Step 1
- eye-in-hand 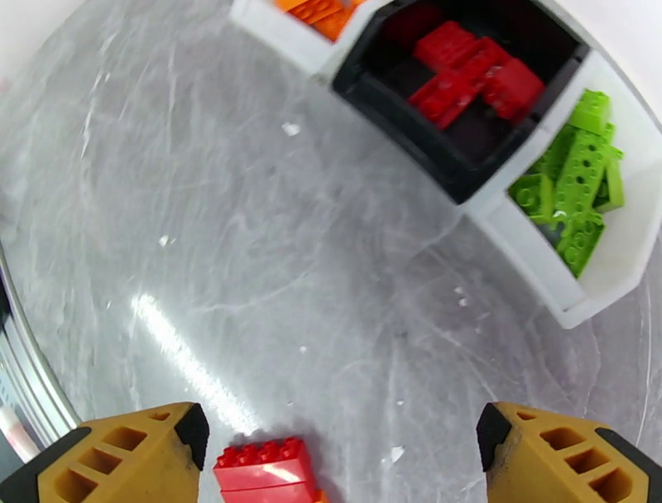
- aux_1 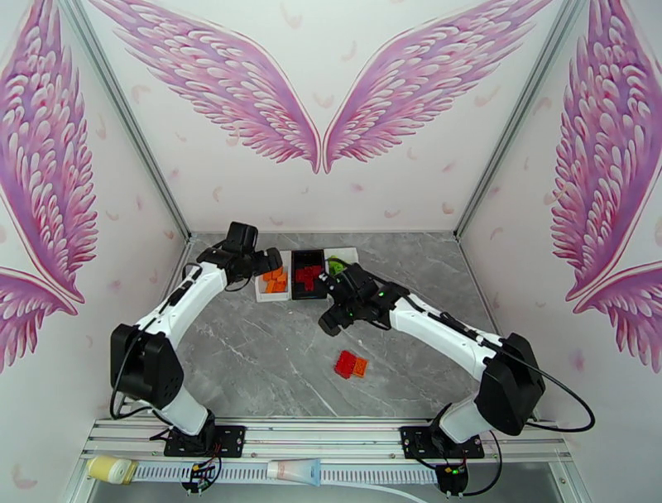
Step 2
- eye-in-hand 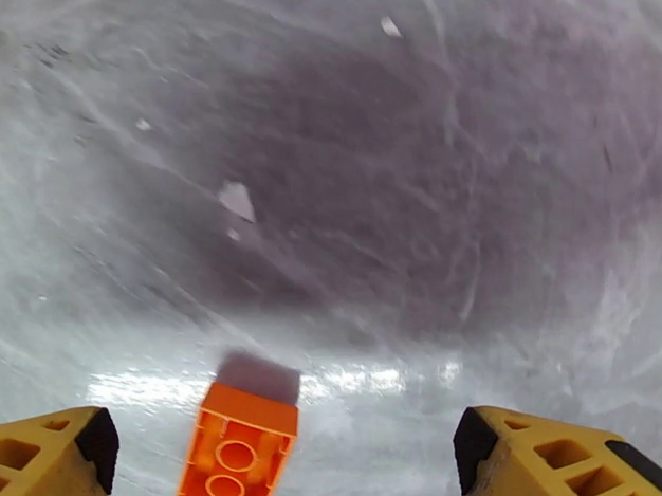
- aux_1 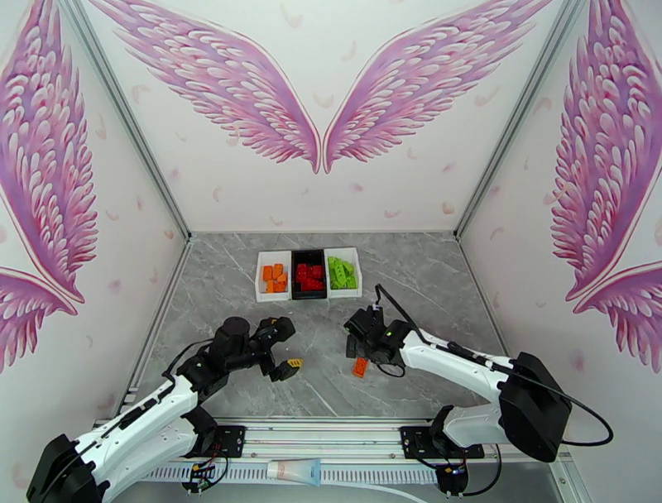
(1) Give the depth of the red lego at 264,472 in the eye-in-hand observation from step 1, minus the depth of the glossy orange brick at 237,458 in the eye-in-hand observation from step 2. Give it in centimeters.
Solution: 5.9 cm
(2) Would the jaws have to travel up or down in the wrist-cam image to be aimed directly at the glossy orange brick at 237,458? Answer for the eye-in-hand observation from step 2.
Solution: down
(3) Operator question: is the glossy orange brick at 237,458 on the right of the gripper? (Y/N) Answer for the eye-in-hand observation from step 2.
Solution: N
